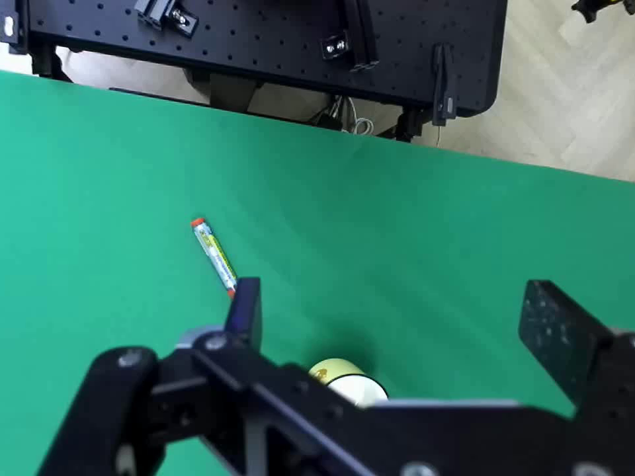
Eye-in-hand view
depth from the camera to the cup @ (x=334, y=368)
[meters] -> 0.566
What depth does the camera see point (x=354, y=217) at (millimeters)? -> 622
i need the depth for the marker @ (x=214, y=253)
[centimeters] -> 56.8
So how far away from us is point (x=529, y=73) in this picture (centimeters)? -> 156.7
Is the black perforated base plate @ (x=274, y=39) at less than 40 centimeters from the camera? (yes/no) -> no
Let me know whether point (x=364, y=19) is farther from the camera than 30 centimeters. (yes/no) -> yes
